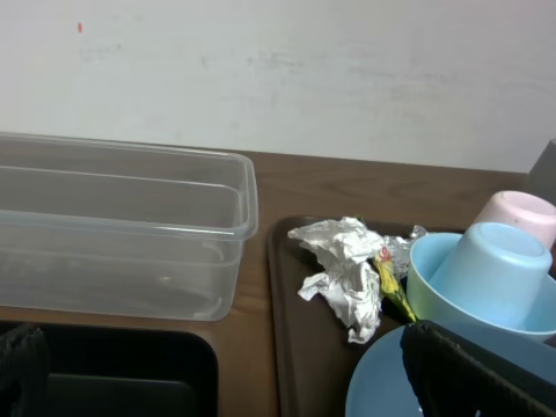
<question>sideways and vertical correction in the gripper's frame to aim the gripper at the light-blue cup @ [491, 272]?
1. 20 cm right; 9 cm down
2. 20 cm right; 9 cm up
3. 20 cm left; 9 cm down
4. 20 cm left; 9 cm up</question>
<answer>1</answer>
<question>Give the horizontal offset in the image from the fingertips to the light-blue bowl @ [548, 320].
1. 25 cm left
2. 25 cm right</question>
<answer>2</answer>
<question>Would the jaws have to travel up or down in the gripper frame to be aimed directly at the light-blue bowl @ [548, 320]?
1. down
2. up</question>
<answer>1</answer>
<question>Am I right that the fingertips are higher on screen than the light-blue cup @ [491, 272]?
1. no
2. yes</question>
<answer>1</answer>
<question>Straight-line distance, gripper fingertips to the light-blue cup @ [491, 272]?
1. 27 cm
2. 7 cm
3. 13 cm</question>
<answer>1</answer>
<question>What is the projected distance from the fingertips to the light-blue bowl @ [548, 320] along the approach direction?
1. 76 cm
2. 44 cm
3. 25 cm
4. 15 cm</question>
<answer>4</answer>
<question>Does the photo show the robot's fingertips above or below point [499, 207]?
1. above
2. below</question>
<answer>2</answer>
